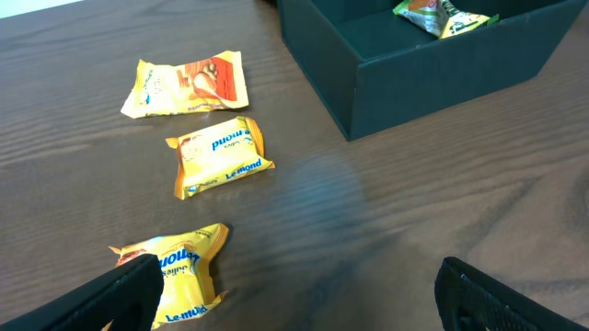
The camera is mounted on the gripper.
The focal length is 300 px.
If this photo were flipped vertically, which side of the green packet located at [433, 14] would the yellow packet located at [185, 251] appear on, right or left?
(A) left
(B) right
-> A
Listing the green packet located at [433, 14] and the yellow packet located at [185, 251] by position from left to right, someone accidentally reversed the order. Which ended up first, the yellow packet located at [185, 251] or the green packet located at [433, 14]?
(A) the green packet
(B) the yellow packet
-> A
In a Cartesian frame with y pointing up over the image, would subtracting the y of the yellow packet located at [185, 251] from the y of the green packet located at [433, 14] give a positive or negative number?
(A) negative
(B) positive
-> B
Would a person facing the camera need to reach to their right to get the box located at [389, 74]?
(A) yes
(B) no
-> B
